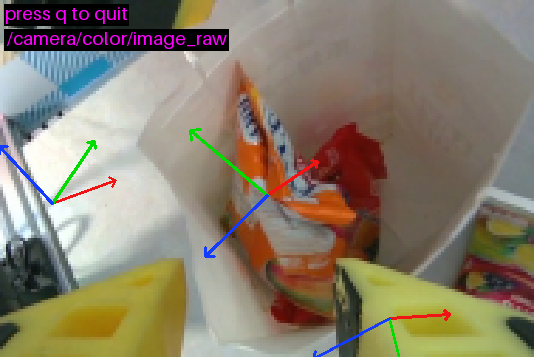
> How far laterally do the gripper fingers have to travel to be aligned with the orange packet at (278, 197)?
right: 12 mm
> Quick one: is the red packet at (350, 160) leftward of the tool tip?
no
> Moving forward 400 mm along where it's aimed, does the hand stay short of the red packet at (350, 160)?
no
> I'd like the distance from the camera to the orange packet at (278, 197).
221 mm
